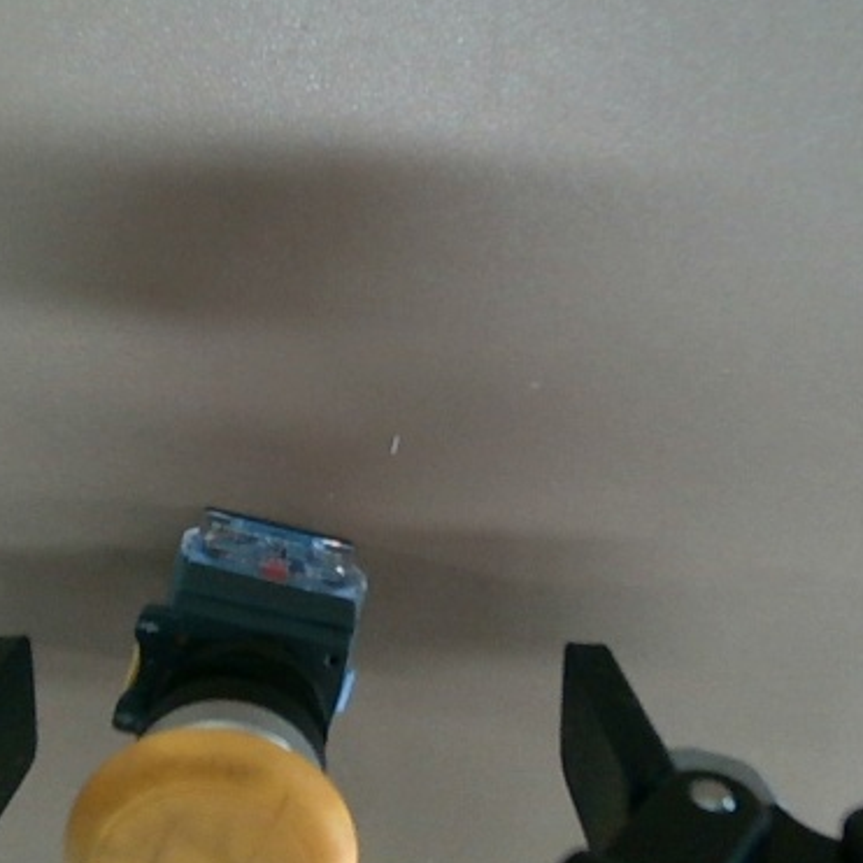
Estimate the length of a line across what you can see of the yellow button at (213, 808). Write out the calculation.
Physical size ≈ 3.6 cm
Edges: (70, 808), (347, 808)
Size in the image = 347 - 70 = 277 px
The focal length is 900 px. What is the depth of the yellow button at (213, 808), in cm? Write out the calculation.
Depth = focal length · physical size / size in the image = 900 · 3.6 / 277 = 11.7 cm
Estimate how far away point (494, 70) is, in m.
0.170
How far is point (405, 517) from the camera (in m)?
0.189
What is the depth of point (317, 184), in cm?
17.3
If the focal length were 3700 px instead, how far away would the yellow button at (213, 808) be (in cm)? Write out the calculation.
Depth = focal length · physical size / size in the image = 3700 · 3.6 / 277 = 48.1 cm
